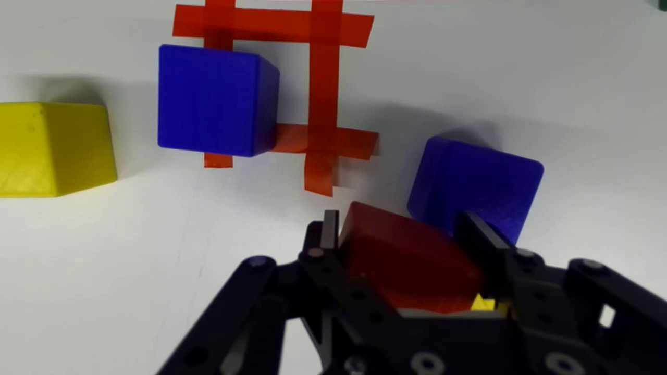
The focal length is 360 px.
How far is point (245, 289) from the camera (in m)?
0.104
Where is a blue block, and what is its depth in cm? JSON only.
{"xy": [219, 84], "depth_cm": 17.1}
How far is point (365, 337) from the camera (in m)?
0.078
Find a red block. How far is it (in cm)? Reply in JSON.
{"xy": [413, 262], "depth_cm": 13.4}
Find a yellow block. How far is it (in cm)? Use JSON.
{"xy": [56, 149], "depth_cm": 18.9}
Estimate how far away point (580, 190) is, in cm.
22.1
